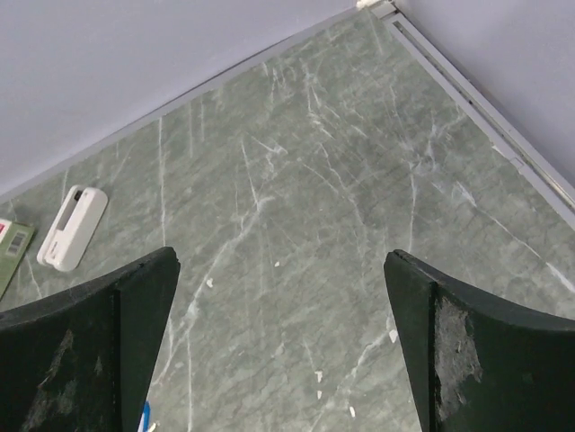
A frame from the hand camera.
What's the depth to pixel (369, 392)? ~31.2 centimeters
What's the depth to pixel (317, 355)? ~33.2 centimeters
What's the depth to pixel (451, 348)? ~8.7 centimeters
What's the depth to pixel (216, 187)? ~42.8 centimeters
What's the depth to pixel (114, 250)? ~42.4 centimeters
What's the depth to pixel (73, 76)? ~41.5 centimeters
